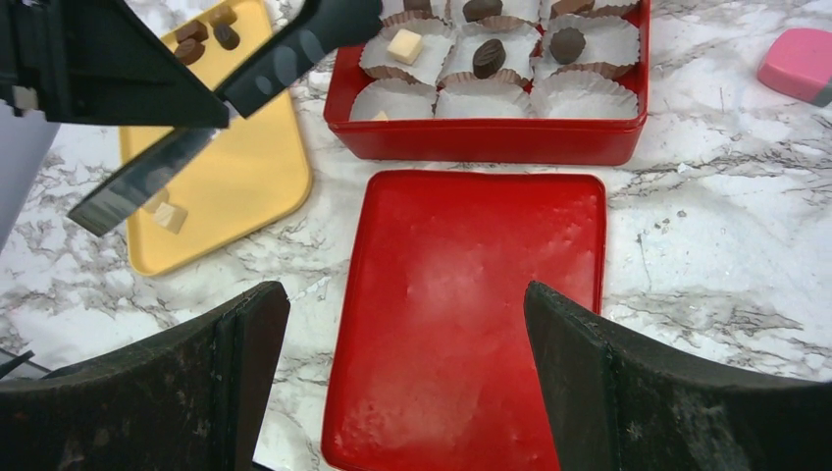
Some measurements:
If the arm carries something sideways from the red lid at <435, 399> to the pink eraser at <796, 68>, which direction does it move across the picture, left or right? -> right
Does nudging the pink eraser at <796, 68> on its left side, as the camera sees it, move it closer or farther, relative to the red lid at <435, 399>? -> farther
A caption banner slides in from one edge of the photo. From which edge, bottom or top, must it come to cover the red lid at <435, 399> before the pink eraser at <796, 68>? -> bottom
